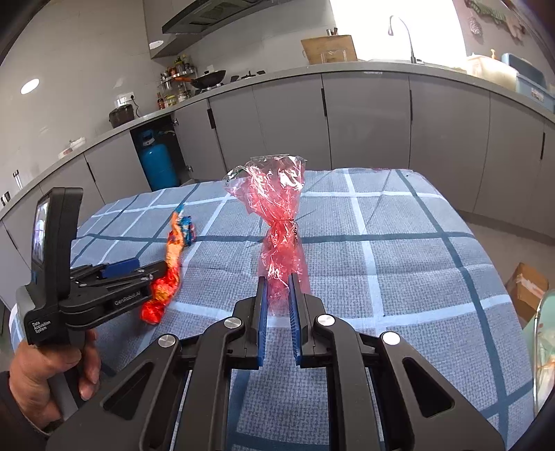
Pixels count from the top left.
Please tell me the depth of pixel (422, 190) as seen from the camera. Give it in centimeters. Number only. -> 28.9
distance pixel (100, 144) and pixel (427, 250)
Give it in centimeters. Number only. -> 166.9
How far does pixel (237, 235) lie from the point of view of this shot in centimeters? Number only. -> 27.2
